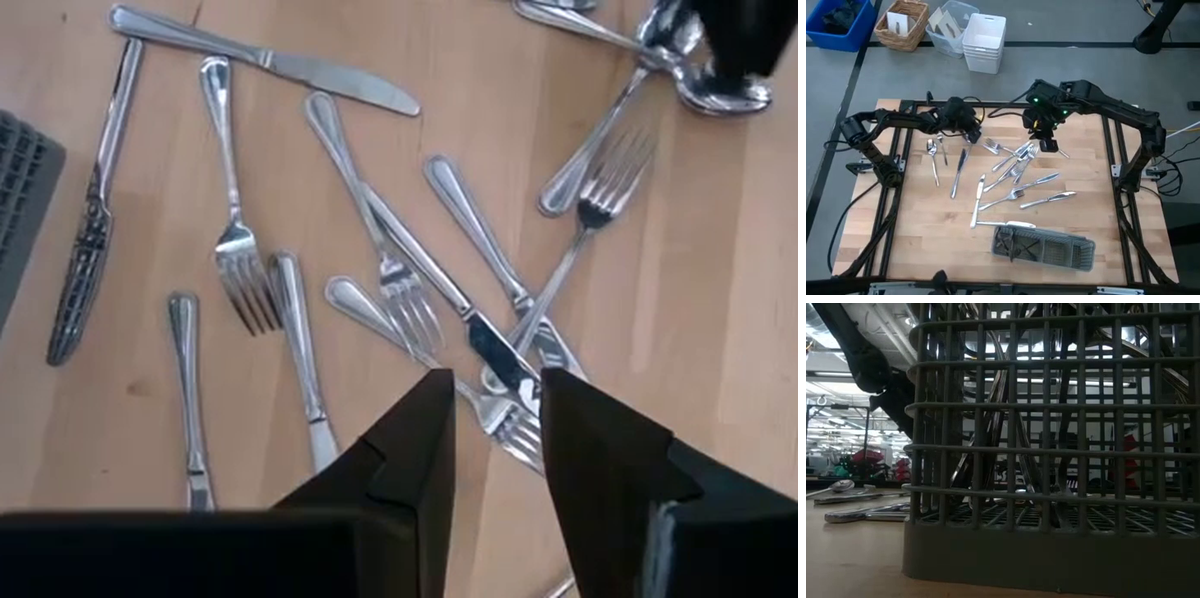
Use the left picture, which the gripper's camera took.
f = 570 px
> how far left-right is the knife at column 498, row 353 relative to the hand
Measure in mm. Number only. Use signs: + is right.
26
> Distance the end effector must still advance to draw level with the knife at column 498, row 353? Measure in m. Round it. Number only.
0.23
